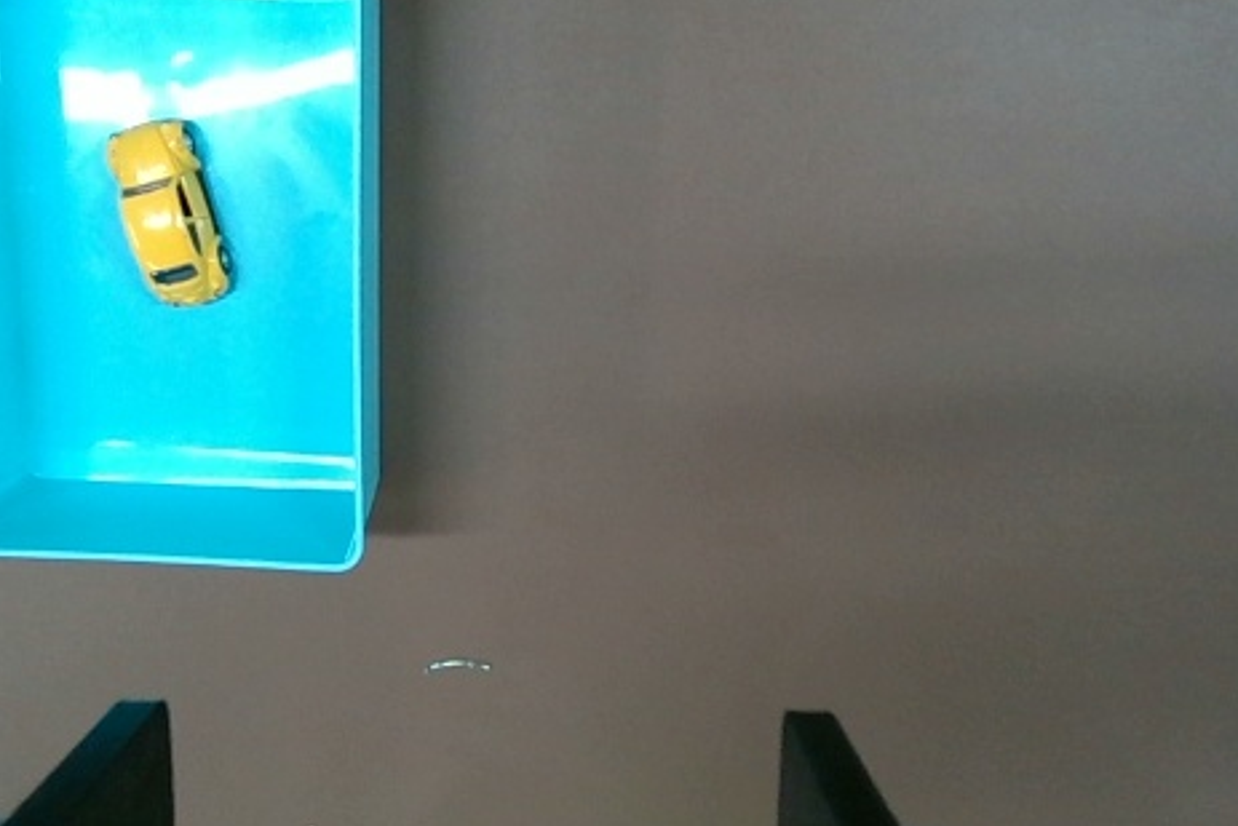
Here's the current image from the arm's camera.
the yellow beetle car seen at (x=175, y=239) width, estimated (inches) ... 1.9
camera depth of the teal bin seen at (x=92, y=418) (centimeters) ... 63.8
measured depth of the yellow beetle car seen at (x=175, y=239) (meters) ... 0.581
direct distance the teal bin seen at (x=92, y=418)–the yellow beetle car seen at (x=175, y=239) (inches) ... 5.4
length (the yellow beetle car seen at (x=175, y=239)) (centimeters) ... 10.2
